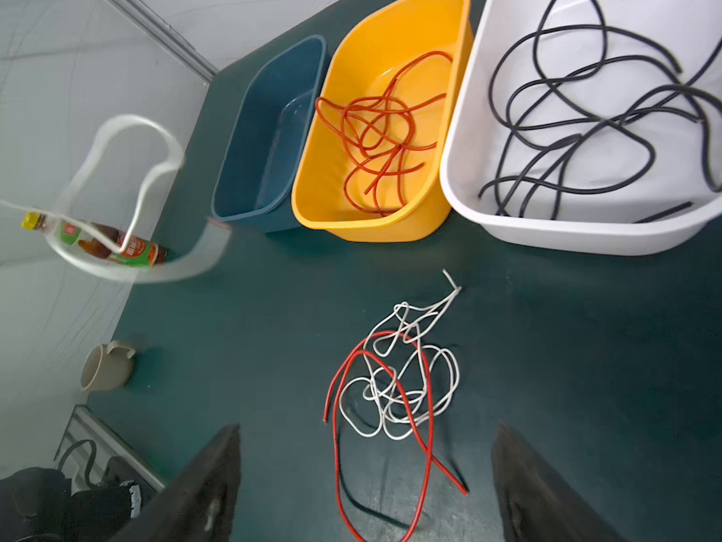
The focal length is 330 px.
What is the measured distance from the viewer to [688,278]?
201mm

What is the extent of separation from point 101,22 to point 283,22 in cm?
35.6

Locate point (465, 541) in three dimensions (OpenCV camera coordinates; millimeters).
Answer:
(68, 166, 223)

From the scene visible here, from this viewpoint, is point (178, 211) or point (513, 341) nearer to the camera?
point (513, 341)

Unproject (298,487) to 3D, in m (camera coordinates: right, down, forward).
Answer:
(-0.058, 0.183, 0.305)

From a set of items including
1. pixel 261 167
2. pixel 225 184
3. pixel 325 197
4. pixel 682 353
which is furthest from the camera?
pixel 261 167

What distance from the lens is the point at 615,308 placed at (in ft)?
0.710

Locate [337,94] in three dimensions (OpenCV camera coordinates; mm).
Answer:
(-28, -198, 386)

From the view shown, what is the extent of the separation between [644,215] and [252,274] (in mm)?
409

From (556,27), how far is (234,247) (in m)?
0.455

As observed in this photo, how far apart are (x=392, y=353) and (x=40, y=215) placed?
1.821 feet

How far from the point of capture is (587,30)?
0.281 meters

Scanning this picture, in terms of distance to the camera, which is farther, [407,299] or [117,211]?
[117,211]

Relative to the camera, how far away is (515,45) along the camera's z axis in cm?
29.4

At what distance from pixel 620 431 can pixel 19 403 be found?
82.9cm

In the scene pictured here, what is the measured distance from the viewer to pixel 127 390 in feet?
1.770

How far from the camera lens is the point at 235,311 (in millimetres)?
442

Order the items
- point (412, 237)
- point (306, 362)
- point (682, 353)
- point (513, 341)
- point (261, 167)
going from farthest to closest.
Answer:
point (261, 167) > point (306, 362) > point (412, 237) > point (513, 341) > point (682, 353)

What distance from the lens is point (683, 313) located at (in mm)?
197

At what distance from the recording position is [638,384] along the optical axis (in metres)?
0.199

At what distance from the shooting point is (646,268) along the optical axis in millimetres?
213

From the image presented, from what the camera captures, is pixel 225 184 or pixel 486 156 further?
pixel 225 184

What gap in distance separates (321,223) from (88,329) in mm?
600
